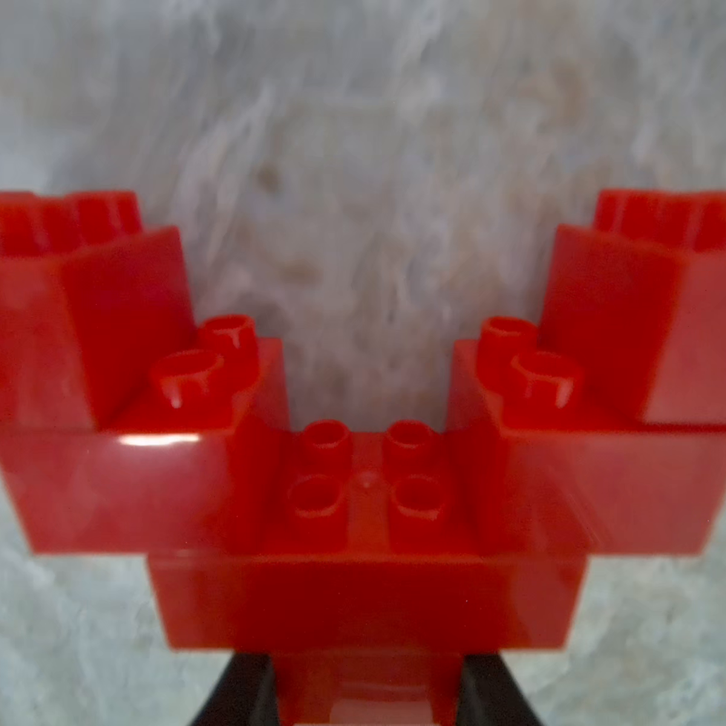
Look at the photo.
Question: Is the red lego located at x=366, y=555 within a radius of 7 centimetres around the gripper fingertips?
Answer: yes

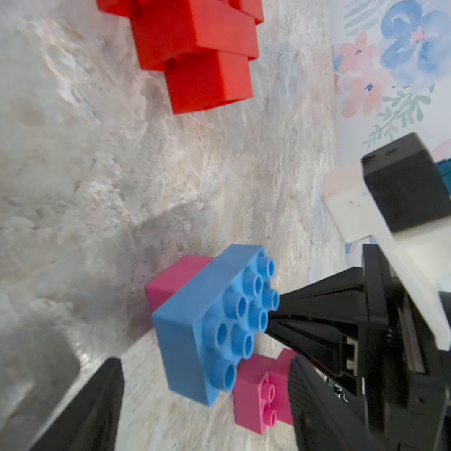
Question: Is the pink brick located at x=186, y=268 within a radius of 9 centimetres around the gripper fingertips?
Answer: yes

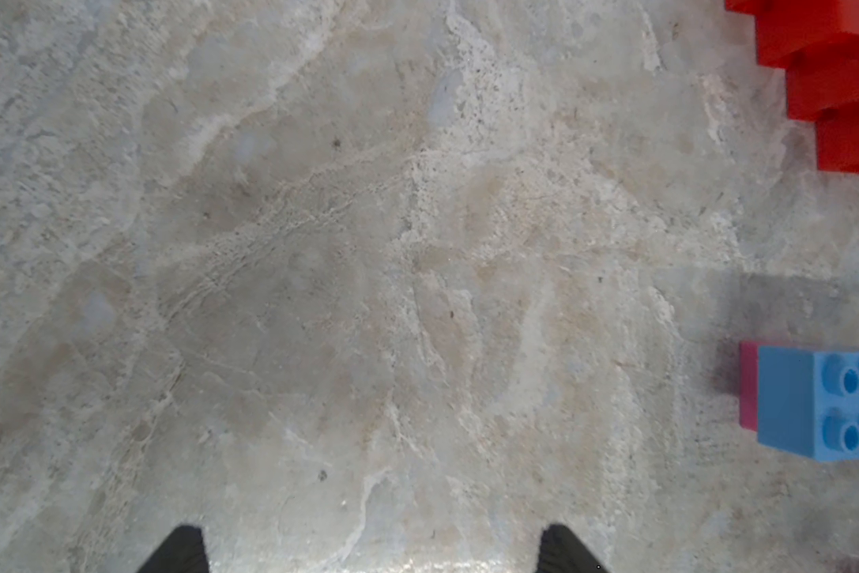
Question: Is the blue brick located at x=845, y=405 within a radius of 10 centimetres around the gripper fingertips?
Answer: no

